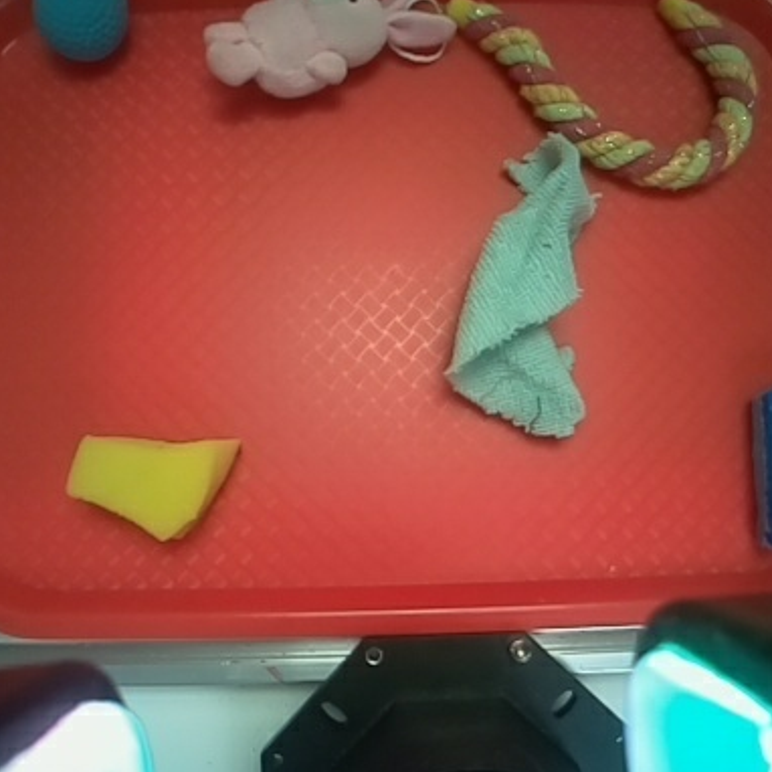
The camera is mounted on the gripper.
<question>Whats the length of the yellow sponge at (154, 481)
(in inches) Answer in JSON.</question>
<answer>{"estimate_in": 2.3}</answer>
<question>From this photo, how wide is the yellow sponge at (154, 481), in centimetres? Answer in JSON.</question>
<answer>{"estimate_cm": 3.7}</answer>
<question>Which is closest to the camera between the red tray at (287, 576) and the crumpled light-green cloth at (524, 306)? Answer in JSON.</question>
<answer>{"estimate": "crumpled light-green cloth"}</answer>
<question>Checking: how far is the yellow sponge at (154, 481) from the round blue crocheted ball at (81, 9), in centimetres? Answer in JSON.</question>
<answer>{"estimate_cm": 19.8}</answer>
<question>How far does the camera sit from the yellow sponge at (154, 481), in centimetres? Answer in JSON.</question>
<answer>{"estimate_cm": 25.6}</answer>
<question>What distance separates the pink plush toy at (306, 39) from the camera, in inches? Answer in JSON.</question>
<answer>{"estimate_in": 10.1}</answer>
